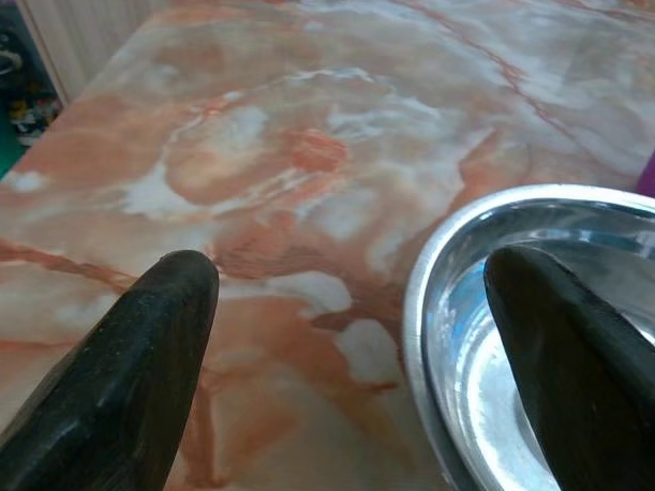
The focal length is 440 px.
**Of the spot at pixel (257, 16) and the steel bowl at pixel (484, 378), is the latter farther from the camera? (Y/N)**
N

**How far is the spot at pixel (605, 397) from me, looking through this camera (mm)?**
63

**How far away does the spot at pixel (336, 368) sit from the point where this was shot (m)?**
0.162

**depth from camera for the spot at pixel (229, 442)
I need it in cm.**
14.2

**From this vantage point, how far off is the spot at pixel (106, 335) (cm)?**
6.7

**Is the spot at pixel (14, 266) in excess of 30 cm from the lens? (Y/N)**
N

